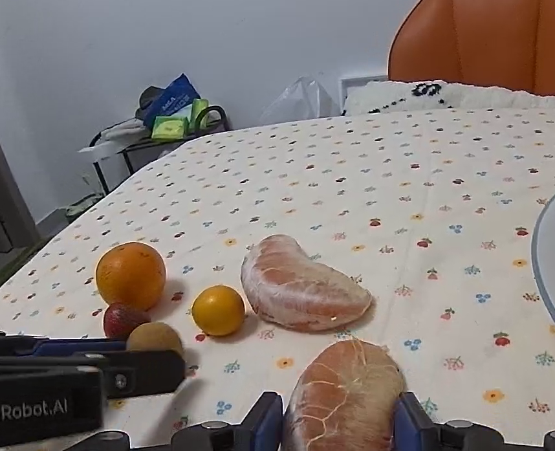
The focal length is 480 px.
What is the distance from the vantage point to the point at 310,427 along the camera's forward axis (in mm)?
122

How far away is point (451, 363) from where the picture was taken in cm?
17.4

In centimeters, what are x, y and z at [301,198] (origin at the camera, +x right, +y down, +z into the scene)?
(1.7, -1.9, 34.4)

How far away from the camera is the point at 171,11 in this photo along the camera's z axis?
1.82 m

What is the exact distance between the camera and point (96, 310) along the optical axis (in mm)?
286

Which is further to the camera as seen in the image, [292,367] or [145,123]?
[145,123]

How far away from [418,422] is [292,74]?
178.6 centimetres

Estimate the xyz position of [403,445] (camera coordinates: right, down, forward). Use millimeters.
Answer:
(29, 52, 103)

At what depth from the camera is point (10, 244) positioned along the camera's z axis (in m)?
2.64

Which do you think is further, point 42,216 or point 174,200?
point 42,216

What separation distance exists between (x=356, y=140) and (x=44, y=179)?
261.8 centimetres

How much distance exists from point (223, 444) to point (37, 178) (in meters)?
2.88

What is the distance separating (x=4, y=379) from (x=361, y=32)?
1.70 meters

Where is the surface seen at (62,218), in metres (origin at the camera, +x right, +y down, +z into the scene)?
(-1.251, -0.072, 2.619)

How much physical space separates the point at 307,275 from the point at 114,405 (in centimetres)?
11.0

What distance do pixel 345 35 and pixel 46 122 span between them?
1667 mm

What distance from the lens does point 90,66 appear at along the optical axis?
2.09 meters

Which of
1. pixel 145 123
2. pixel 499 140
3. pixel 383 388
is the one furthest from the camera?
pixel 145 123

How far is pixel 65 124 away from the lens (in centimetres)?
233.4

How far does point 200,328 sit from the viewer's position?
0.23 m

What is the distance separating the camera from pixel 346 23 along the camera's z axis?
1.60 meters

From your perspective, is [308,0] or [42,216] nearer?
[308,0]

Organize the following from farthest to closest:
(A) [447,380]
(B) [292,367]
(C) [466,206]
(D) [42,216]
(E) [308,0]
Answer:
(D) [42,216] → (E) [308,0] → (C) [466,206] → (B) [292,367] → (A) [447,380]
